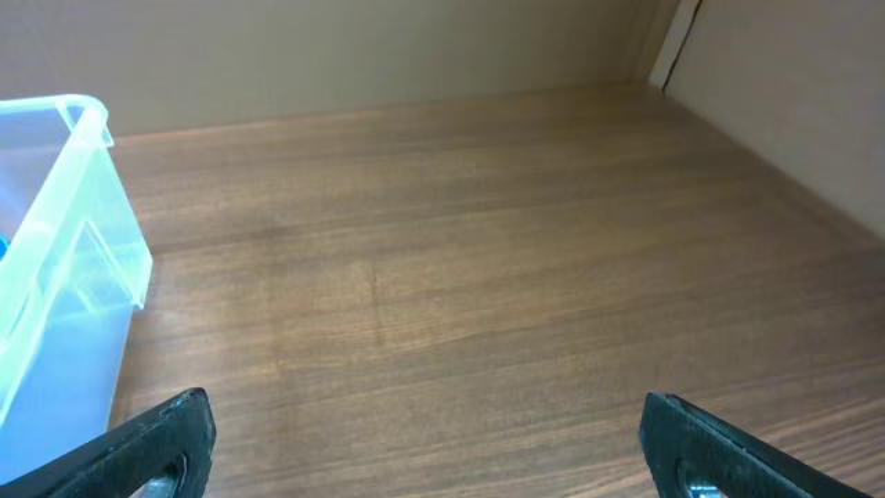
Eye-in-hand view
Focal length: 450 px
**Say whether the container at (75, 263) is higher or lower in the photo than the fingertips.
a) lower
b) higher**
b

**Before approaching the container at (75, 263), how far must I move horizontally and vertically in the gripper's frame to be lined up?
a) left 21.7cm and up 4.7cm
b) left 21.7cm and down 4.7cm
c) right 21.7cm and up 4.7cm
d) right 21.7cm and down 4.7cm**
b

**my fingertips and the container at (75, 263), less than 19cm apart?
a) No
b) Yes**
a

